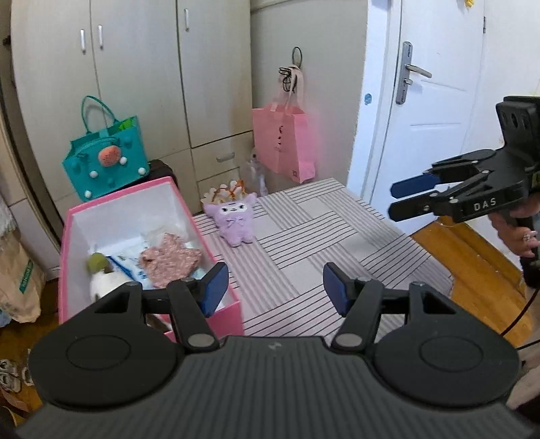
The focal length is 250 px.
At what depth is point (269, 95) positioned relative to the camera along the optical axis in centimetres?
105.7

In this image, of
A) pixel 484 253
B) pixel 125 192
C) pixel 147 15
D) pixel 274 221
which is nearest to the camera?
pixel 125 192

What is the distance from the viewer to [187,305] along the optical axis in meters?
0.082

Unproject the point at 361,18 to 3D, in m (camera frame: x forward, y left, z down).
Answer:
(0.517, -0.245, -0.526)

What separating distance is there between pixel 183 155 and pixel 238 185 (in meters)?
0.346

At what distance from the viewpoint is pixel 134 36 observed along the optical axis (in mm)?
680

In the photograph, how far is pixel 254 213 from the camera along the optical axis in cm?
51.7

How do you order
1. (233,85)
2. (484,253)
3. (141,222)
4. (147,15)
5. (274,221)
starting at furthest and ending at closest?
(484,253), (233,85), (147,15), (274,221), (141,222)

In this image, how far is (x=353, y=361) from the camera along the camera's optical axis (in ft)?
0.166

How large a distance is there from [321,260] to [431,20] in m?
0.913

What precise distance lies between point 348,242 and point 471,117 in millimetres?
1273

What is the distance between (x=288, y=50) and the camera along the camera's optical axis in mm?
852

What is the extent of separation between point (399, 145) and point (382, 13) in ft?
1.611

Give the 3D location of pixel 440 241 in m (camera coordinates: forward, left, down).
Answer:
(1.352, -1.073, 0.213)

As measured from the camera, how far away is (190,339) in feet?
0.196

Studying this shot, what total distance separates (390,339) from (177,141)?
1.144m

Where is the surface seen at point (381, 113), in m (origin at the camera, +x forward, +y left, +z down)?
(0.717, -0.347, -0.304)

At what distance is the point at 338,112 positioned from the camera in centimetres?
75.0

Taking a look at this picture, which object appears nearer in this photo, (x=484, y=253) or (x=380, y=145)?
(x=380, y=145)

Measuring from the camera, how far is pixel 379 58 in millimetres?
595

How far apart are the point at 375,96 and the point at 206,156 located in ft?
2.702

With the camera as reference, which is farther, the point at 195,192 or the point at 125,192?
the point at 195,192
